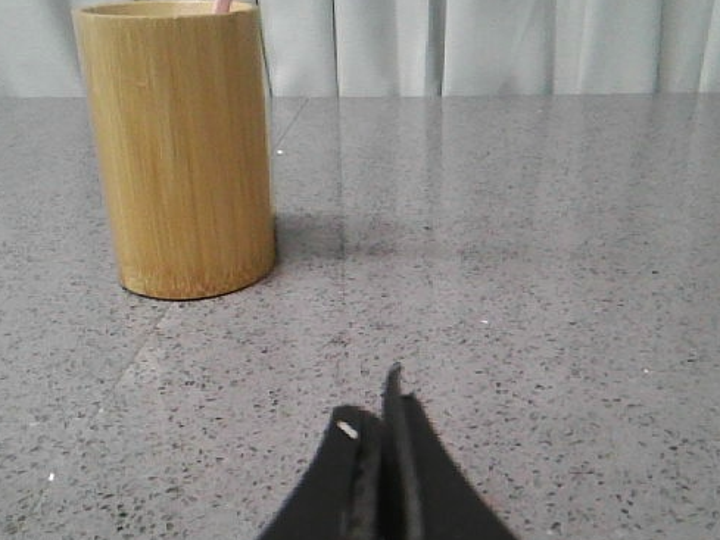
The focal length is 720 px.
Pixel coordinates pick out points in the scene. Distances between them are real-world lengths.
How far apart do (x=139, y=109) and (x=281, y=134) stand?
32.6 centimetres

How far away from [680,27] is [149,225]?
597 millimetres

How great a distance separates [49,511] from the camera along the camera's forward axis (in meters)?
0.229

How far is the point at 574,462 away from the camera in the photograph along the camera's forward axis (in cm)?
24.1

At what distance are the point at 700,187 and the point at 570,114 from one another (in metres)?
0.214

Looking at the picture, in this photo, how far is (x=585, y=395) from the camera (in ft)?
0.901

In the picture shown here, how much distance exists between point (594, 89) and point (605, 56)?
33mm

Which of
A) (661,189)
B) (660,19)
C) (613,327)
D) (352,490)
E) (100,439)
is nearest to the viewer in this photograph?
(352,490)

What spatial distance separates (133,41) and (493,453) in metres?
0.216

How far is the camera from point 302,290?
36.0 cm

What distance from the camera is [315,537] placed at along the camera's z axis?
0.251ft

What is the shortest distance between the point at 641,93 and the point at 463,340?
1.738ft

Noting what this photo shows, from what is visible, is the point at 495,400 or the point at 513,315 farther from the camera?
the point at 513,315

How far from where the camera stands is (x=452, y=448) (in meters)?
0.250

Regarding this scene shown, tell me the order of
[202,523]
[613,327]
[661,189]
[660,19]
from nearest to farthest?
[202,523] < [613,327] < [661,189] < [660,19]

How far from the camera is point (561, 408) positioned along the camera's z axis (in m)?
0.268

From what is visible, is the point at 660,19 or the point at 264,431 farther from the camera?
the point at 660,19

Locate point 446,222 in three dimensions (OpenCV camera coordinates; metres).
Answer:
(0.052, -0.028, 0.436)

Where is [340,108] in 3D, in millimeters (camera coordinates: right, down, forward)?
(-19, -162, 721)

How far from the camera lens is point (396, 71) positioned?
29.89 inches

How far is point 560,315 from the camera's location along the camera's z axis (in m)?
0.330

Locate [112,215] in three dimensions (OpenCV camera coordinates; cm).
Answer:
(-11.8, -2.6, 34.8)

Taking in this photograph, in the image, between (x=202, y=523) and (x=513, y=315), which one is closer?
(x=202, y=523)
